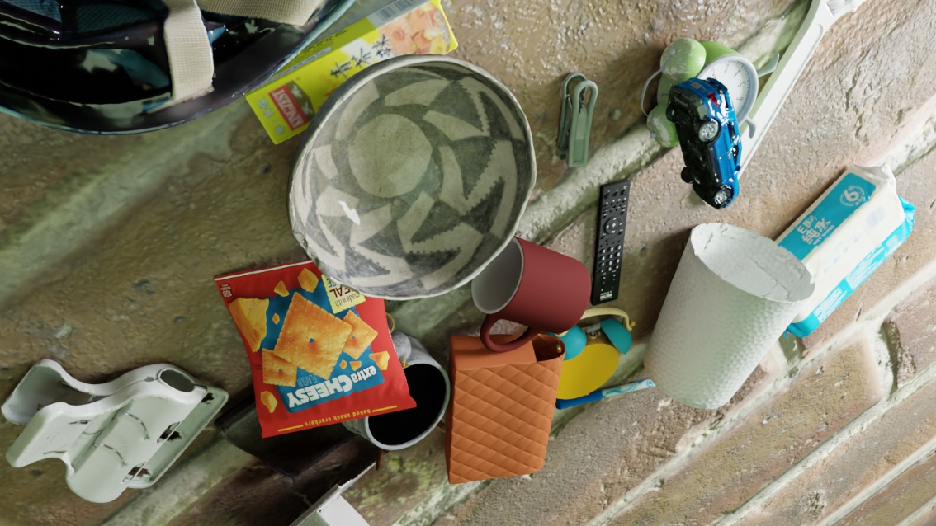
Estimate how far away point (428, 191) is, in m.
0.499
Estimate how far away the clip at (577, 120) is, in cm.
63.3
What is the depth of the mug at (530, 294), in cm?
68.9
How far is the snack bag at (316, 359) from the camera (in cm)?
62.1
